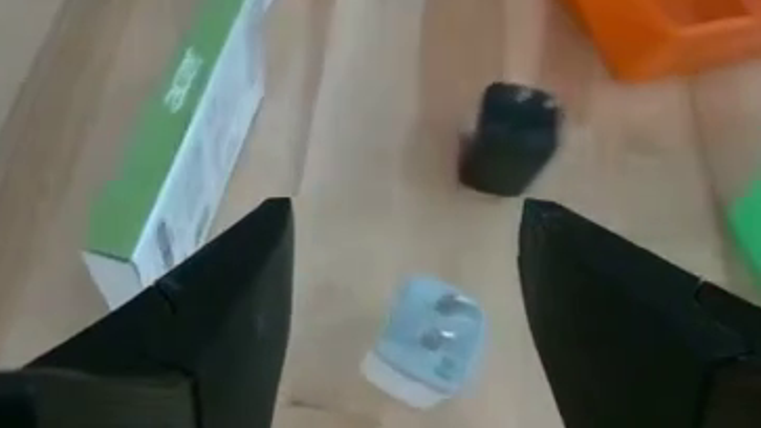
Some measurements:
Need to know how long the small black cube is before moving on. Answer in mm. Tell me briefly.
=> Around 48 millimeters long.
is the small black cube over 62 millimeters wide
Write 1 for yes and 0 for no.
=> 0
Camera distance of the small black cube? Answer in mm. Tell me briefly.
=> About 272 millimeters.
